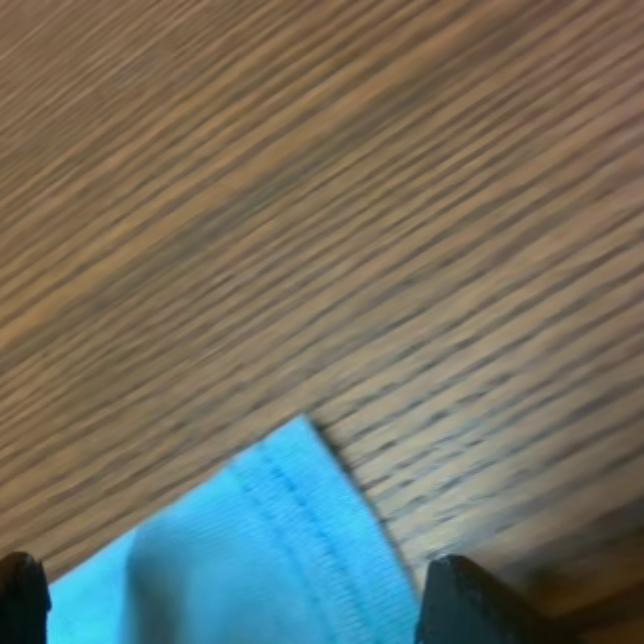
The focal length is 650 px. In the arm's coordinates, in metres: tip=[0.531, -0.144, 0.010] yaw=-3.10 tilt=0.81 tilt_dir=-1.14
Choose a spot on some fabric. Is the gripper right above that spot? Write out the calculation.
Fabric: at (241, 610)
Where the gripper would land: (269, 585)
Gap right in the picture ≈ -0.005 m
Gap up in the picture ≈ -0.004 m
Picture right, in the arm's axes = (cos(yaw), sin(yaw)) = (cos(-3.10), sin(-3.10)) = (-0.999, -0.042)
Picture up, in the arm's axes = (-sin(yaw), cos(yaw)) = (0.042, -0.999)
Move = gap right * picture right + gap up * picture up = -0.005 * (-0.999, -0.042) + (-0.004) * (0.042, -0.999) = (0.005, 0.004) m
Goal = tip + move = (0.531, -0.144) + (0.005, 0.004) = (0.536, -0.140) m
Distance to move = sqrt(0.005^2 + 0.004^2) = 0.006 m
Lined up (within 0.02 m)? 0.006 < 0.02, so yes
